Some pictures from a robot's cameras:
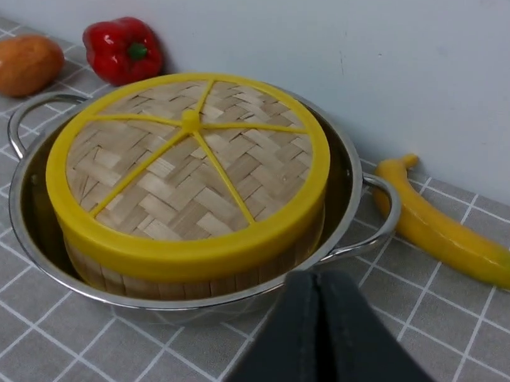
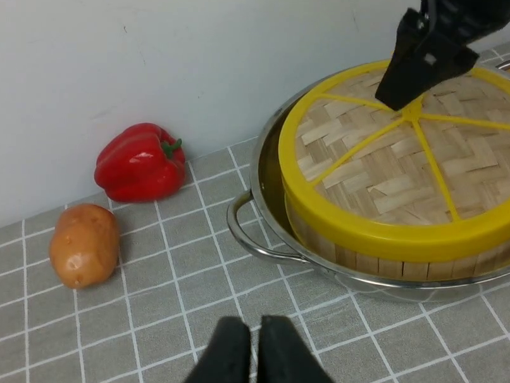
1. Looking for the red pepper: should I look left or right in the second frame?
left
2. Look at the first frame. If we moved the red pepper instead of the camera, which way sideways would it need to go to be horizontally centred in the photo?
right
